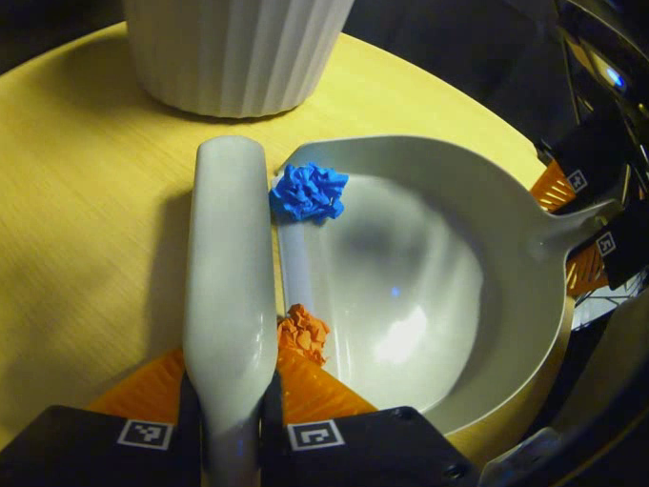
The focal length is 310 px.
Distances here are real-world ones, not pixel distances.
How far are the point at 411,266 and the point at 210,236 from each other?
0.149 meters

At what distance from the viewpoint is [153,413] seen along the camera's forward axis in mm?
76

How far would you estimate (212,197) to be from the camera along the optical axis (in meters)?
0.122

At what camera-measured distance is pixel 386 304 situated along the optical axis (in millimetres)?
201

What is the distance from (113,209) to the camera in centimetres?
16.7

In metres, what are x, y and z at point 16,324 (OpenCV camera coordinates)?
(-0.181, 0.068, 0.110)

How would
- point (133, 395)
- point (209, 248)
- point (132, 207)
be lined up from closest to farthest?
1. point (133, 395)
2. point (209, 248)
3. point (132, 207)

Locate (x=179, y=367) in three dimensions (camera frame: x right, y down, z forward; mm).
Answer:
(-55, 61, 107)

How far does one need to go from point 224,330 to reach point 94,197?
0.505 ft

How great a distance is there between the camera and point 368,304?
0.644 feet

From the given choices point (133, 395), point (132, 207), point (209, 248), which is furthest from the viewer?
point (132, 207)

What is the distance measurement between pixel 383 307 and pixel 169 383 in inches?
5.60

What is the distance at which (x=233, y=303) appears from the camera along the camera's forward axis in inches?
4.26

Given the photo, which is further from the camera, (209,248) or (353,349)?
(353,349)

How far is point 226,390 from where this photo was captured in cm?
9.5

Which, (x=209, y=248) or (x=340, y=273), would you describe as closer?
(x=209, y=248)

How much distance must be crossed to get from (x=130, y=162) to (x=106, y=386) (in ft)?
0.594

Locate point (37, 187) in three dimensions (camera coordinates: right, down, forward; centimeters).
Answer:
(-20.6, -4.3, 14.6)

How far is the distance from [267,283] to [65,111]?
0.265 m

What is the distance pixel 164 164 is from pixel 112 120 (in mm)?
79

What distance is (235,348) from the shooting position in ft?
0.333

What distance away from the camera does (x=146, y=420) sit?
0.231ft
